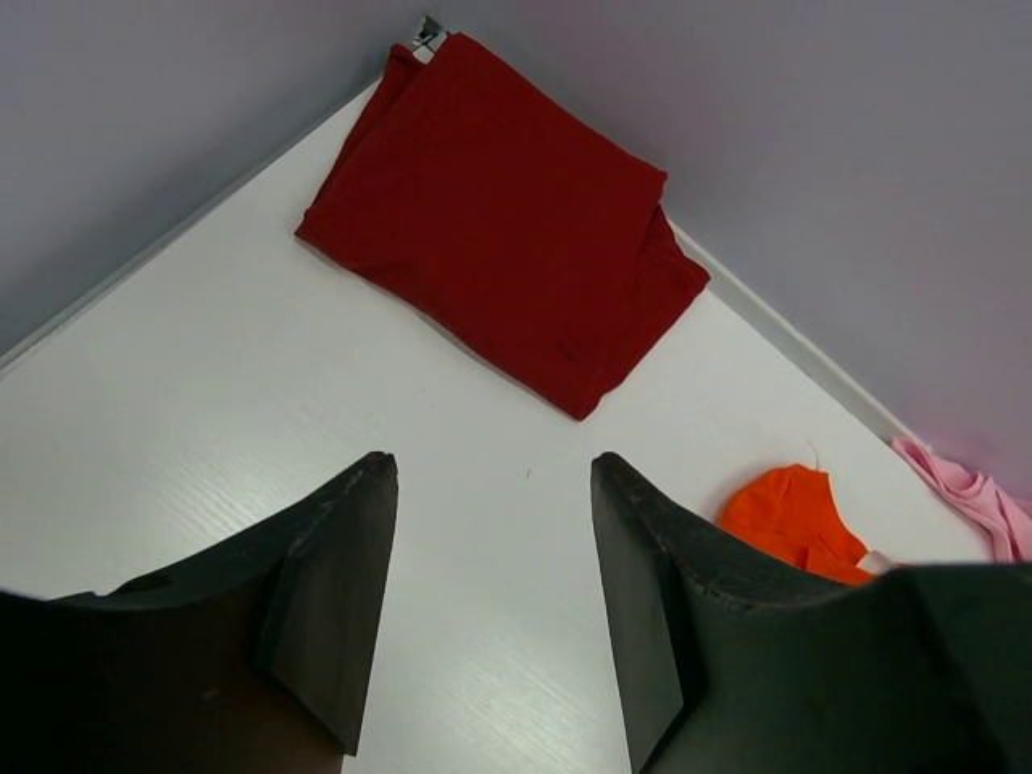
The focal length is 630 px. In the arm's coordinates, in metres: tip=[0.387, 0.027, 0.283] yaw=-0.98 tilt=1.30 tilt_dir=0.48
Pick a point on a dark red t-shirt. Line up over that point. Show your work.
Dark red t-shirt: at (500, 216)
Going straight down, the gripper lands at: (349, 578)
Offset right in the picture ≈ 0.081 m
Offset up in the picture ≈ 0.260 m
Picture right, in the arm's axes = (cos(yaw), sin(yaw)) = (cos(-0.98), sin(-0.98)) = (0.557, -0.830)
Picture up, in the arm's axes = (-sin(yaw), cos(yaw)) = (0.830, 0.557)
Move = offset right × picture right + offset up × picture up = 0.081 × (0.557, -0.830) + 0.260 × (0.830, 0.557) = (0.261, 0.078) m
New position = tip + move = (0.387, 0.027) + (0.261, 0.078) = (0.648, 0.105) m
Distance to move = √(0.261² + 0.078²) = 0.272 m
Lined up to begin with (within 0.02 m)? 0.272 ≥ 0.02, so no
